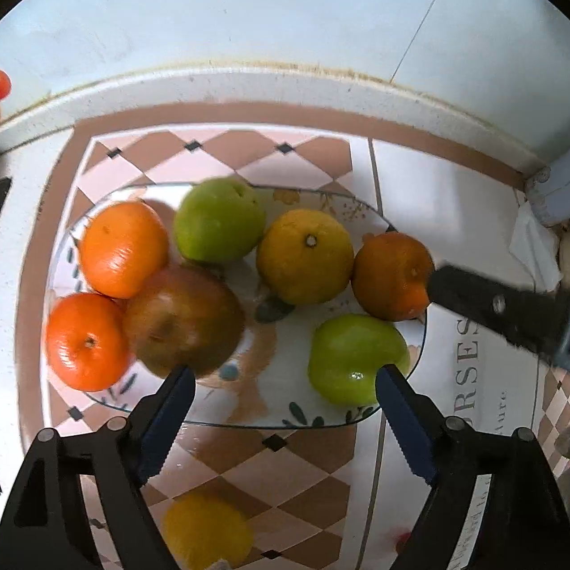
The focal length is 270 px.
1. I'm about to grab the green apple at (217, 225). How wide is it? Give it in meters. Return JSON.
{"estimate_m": 0.055}
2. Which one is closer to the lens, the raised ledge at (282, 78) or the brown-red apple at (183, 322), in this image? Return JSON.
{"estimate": "brown-red apple"}
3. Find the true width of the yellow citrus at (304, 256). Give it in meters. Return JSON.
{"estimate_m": 0.053}
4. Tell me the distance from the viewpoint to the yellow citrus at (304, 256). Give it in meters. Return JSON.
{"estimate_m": 0.133}
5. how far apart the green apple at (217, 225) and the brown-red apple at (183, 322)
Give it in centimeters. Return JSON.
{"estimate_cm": 5.4}
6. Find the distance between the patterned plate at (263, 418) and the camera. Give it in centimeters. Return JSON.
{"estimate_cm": 15.0}
